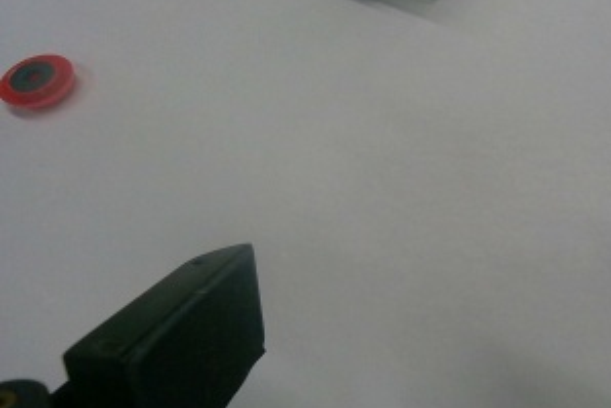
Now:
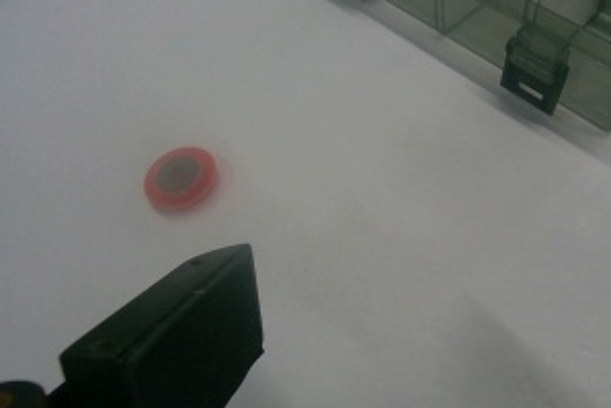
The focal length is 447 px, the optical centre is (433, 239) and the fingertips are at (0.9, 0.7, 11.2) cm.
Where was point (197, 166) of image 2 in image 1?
[53, 70]
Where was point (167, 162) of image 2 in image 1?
[22, 68]
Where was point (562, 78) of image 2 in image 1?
out of view
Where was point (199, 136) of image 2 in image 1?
[58, 43]
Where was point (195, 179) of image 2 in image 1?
[50, 80]
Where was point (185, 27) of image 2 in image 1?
out of view
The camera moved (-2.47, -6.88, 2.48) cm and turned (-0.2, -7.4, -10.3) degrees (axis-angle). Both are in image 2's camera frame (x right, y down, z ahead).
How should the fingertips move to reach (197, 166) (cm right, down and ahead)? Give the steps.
Same point in image 1: (53, 70)
Lens distortion: small
With the camera's turn undone = (53, 70) rotated by (0.2, 7.4, 10.3) degrees = (174, 28)
Shift in y = 28 - 166 = -138 px
Pixels from centre = 28 - 239 = -211 px
Depth = (focal length · move down - pixels from centre · move ahead) / shift = (447 · (-6.88) - (-211) · 2.48) / (-138) = (-3075.36 - (-523.28)) / (-138) = -2552.08 / (-138) = 18.5 cm
Right of the camera = (x - centre x) · depth / focal length = (197 - 433) · 18.5 / 447 = -9.8 cm
Down from the camera = (y - centre y) · depth / focal length = (166 - 239) · 18.5 / 447 = -3.0 cm
From the fingertips = (right, down, depth) - fingertips = (-9.8, -3.0, 18.5) - (0.9, 0.7, 11.2) = (-10.7, -3.7, 7.3) cm
If I closed now, would that point be between the fingertips? no
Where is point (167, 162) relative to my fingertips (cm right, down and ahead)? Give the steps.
Same point in image 1: (22, 68)
Lens distortion: small
With the camera's turn undone = (22, 68) rotated by (0.2, 7.4, 10.3) degrees = (149, 23)
Shift in y = 23 - 162 = -139 px
Pixels from centre = 23 - 239 = -216 px
Depth = (focal length · move down - pixels from centre · move ahead) / shift = (447 · (-6.88) - (-216) · 2.48) / (-139) = (-3075.36 - (-535.68)) / (-139) = -2539.68 / (-139) = 18.3 cm
Right of the camera = (x - centre x) · depth / focal length = (167 - 433) · 18.3 / 447 = -10.9 cm
Down from the camera = (y - centre y) · depth / focal length = (162 - 239) · 18.3 / 447 = -3.2 cm
From the fingertips = (right, down, depth) - fingertips = (-10.9, -3.2, 18.3) - (0.9, 0.7, 11.2) = (-11.8, -3.9, 7.1) cm
If I closed now, would that point be between the fingertips? no
